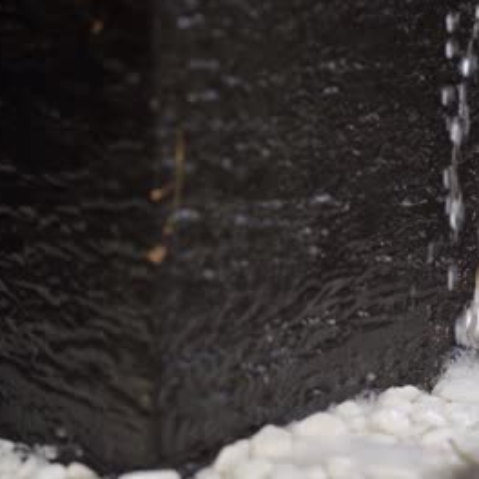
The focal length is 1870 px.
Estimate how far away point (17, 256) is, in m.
0.809
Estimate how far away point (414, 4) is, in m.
0.833
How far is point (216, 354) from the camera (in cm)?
78.5
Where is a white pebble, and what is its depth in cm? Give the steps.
Pixel: (320, 425)
Opposite edges: (293, 427), (345, 425)
Size in pixels = sqrt((345 - 293)^2 + (427 - 425)^2) = 52 px
Actual size: about 2.3 cm
Depth = focal length * actual size / size in pixels = 1870 * 2.3 / 52 = 82.7 cm
